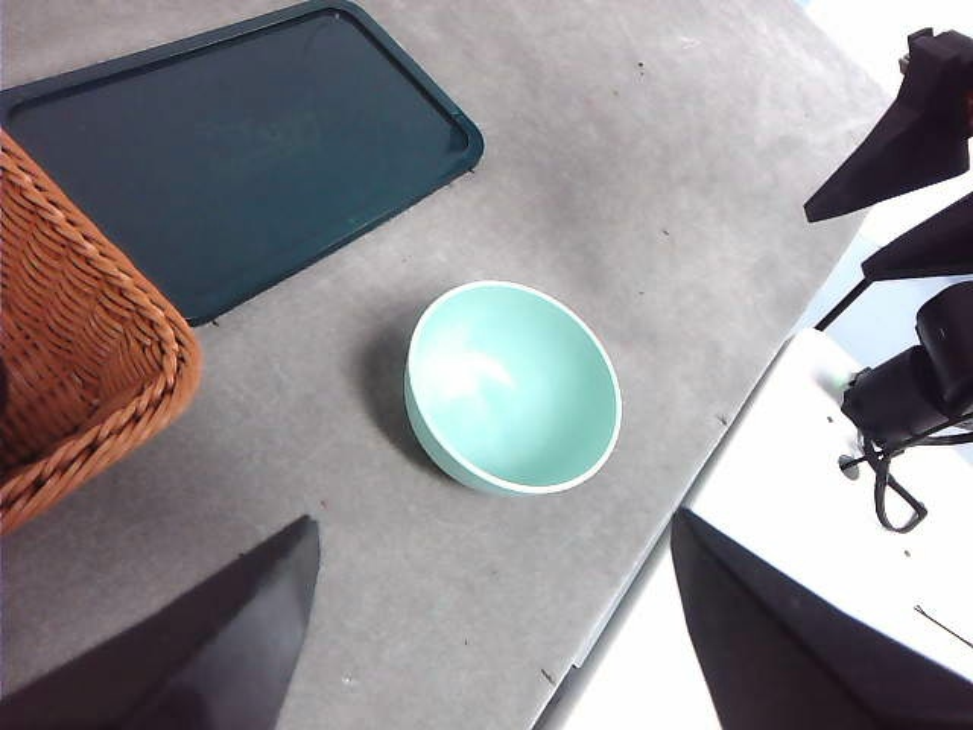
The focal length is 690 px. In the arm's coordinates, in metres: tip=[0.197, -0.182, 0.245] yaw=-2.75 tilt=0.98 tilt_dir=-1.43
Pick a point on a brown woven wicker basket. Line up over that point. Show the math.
Brown woven wicker basket: pixel (76, 336)
Going straight down, the gripper lands at: (322, 703)
Gap right in the image ≈ -0.130 m
Gap up in the image ≈ 0.137 m
Image right, in the arm's axes = (cos(yaw), sin(yaw)) = (cos(-2.75), sin(-2.75)) = (-0.924, -0.382)
Image up, in the arm's axes = (-sin(yaw), cos(yaw)) = (0.382, -0.924)
Move = gap right × image right + gap up × image up = -0.130 × (-0.924, -0.382) + 0.137 × (0.382, -0.924) = (0.172, -0.077) m
Goal = tip + move = (0.197, -0.182) + (0.172, -0.077) = (0.369, -0.259) m
Length of the move = √(0.172² + (-0.077)²) = 0.188 m
Lined up before moving (within 0.02 m)? 0.188 ≥ 0.02, so no
